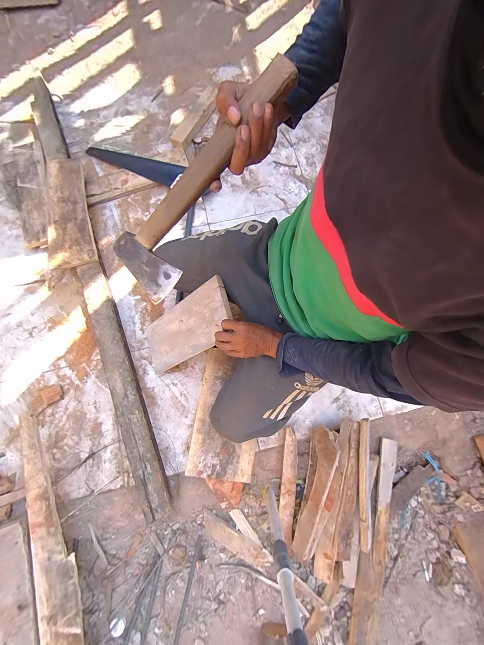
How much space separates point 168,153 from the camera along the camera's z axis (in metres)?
0.916

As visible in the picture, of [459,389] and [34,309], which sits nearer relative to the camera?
[459,389]

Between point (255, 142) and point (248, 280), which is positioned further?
point (248, 280)

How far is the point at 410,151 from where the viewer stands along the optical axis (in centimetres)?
15.5

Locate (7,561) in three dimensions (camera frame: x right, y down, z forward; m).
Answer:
(-0.569, 0.581, 0.623)

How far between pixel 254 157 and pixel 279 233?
191 mm

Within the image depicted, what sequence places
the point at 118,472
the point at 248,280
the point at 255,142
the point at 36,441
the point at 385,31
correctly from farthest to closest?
the point at 118,472 > the point at 36,441 > the point at 248,280 > the point at 255,142 > the point at 385,31

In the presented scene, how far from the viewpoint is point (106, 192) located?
905 millimetres

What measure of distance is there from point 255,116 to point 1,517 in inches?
44.18

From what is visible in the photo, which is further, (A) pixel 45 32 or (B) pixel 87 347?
(A) pixel 45 32

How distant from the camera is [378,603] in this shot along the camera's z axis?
684 mm

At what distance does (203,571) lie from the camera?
722 millimetres

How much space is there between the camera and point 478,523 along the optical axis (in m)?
0.730

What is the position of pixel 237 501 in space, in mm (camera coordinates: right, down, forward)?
(-9, 502, 685)

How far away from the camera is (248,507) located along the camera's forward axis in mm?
740

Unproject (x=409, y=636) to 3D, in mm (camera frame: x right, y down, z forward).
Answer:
(480, 894, 683)

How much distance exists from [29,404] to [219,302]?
0.700m

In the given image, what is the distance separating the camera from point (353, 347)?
0.410 meters

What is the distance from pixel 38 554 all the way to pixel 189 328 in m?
0.652

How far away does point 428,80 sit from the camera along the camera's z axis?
13.1 centimetres

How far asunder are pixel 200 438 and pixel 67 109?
141.0cm

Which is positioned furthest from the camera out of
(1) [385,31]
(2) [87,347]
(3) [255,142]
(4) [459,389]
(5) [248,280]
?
(2) [87,347]

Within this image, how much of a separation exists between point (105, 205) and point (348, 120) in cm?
95.9
